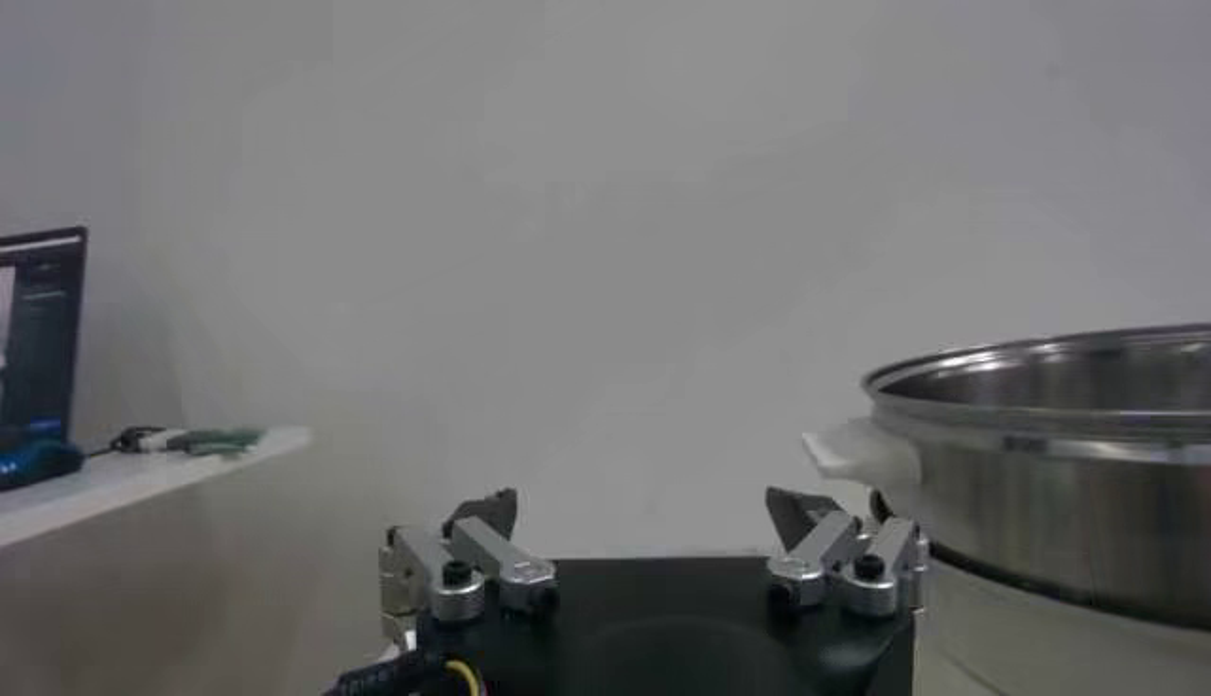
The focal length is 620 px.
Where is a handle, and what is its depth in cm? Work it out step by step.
Pixel: (856, 452)
Edges: (808, 453), (916, 453)
Size in the image = 916 − 808 = 108 px
True size ≈ 5.2 cm
Distance from the camera = focal length × true size ÷ size in the image = 620 × 5.2 ÷ 108 = 29.9 cm
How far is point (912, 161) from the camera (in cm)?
63.8
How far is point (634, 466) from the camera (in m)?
0.695
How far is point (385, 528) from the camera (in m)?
0.732
